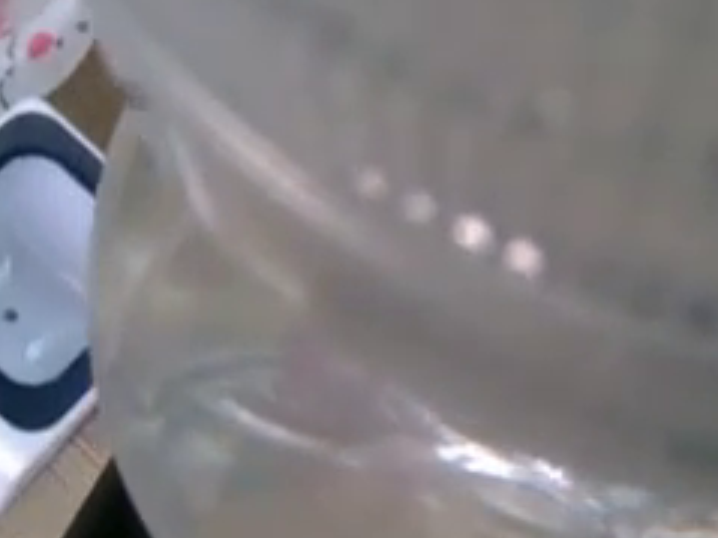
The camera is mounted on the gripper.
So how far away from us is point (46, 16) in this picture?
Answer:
15.3 inches.
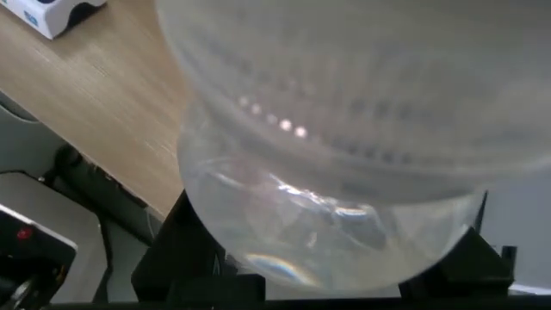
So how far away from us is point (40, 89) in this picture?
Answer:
15.4 inches.
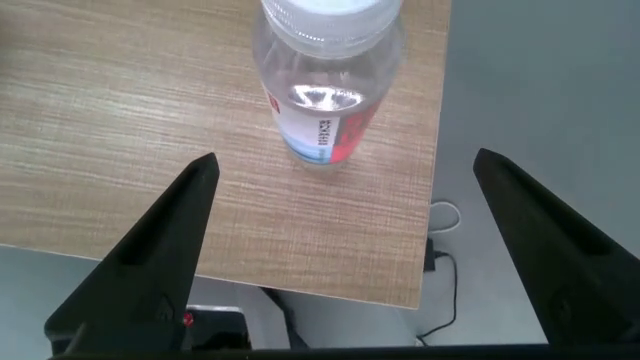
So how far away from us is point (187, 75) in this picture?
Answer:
11.2 inches.
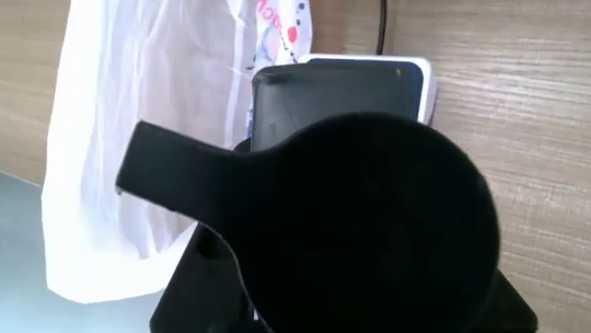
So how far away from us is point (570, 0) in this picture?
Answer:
10.4 inches.
